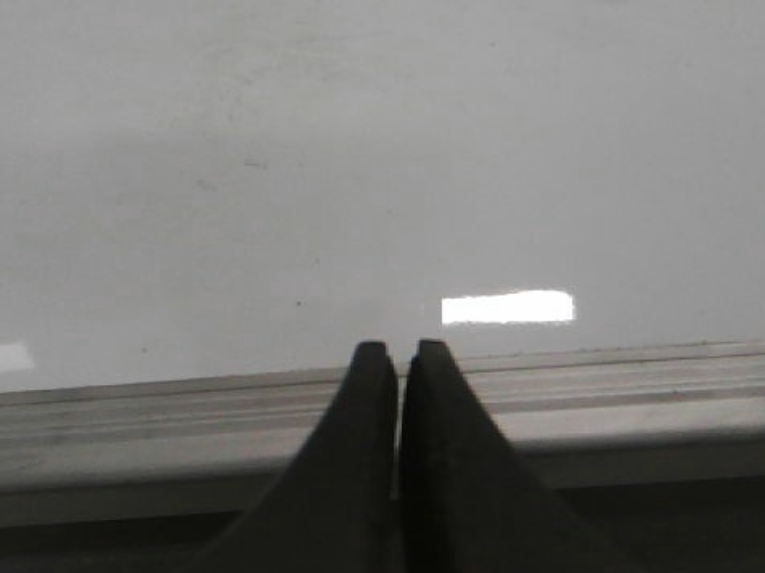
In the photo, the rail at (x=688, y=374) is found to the right of the gripper.
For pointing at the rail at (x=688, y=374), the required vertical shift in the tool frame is down.
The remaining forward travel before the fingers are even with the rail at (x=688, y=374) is 5.0 cm.
